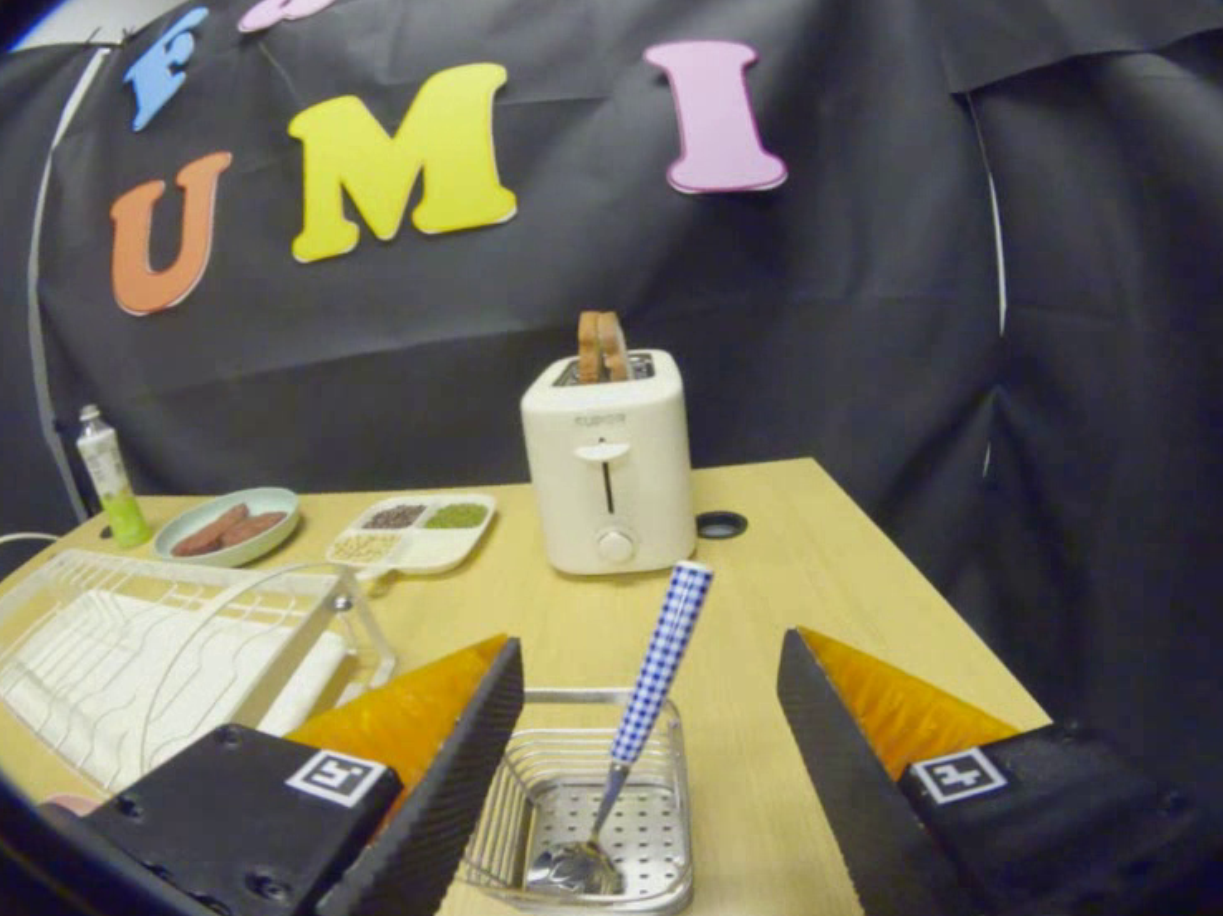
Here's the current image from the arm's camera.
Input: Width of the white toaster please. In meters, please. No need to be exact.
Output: 0.11m
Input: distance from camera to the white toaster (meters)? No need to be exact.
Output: 0.35m
